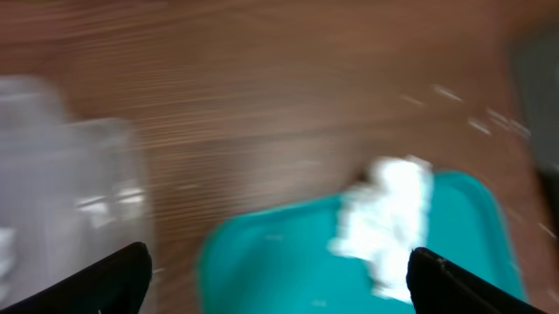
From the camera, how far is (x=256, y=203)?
274mm

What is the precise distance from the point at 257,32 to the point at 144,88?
0.131 metres

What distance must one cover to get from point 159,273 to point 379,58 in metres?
0.317

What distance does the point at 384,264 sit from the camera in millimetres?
257

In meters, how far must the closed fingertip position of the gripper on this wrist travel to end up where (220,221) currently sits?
0.182

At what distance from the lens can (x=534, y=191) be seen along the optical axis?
32.3 centimetres

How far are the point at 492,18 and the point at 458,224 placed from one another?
26.9cm

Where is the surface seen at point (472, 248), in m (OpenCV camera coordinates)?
(0.202, 0.095, 0.296)

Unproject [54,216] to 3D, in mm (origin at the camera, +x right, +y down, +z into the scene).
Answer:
(-196, 51, 243)

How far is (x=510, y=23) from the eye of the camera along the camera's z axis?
36.1 centimetres

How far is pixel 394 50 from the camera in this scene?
12.91 inches

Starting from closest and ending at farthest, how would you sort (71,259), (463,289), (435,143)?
(463,289), (71,259), (435,143)

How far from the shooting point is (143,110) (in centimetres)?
27.4

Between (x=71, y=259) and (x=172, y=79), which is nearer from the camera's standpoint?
(x=71, y=259)

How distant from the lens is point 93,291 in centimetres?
6.7

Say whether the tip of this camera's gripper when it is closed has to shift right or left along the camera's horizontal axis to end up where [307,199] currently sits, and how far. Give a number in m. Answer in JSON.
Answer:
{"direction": "right", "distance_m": 0.027}

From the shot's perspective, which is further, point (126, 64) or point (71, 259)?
point (126, 64)

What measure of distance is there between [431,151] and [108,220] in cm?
33.0

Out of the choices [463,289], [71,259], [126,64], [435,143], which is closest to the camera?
[463,289]

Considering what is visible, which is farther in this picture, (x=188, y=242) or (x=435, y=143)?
(x=435, y=143)

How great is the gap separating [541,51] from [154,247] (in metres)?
0.453

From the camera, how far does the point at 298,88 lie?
30.2 centimetres

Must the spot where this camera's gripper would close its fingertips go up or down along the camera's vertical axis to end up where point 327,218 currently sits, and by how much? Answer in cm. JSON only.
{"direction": "down", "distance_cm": 2.5}

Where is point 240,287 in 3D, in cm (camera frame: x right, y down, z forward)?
(-3.6, 11.7, 25.6)

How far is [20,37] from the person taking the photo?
0.884 feet

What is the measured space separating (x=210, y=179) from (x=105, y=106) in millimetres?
122

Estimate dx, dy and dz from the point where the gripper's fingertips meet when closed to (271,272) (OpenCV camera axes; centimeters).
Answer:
(-0.8, 7.2, 16.7)
